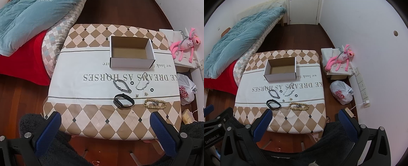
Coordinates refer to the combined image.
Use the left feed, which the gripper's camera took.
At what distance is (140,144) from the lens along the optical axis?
0.693m

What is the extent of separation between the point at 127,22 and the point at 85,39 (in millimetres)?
976

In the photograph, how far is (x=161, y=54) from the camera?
471mm

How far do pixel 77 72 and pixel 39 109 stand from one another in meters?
0.652

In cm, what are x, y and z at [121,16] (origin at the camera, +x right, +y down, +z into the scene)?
(26.0, -91.0, 126.2)

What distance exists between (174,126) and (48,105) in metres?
0.520

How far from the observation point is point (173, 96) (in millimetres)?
388

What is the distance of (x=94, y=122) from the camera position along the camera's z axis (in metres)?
0.367

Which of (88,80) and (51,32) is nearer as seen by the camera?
(88,80)

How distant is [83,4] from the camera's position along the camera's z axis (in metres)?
0.750

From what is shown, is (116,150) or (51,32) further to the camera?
(116,150)

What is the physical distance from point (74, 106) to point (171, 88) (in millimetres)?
413

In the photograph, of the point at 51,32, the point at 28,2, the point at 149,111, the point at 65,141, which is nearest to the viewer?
the point at 65,141

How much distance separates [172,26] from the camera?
1052mm

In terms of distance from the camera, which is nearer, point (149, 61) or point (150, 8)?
point (149, 61)

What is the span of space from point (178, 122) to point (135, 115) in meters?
0.202

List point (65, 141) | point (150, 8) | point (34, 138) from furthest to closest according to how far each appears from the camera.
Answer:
point (150, 8) > point (65, 141) > point (34, 138)

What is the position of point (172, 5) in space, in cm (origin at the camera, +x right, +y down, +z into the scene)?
(93.2, -103.6, 92.7)

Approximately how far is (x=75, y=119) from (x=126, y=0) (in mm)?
2000

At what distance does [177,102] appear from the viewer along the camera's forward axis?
14.81 inches

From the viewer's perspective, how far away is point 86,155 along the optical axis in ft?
2.221

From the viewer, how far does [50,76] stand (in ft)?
1.935

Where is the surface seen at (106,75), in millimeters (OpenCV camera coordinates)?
(18, -30, 435)
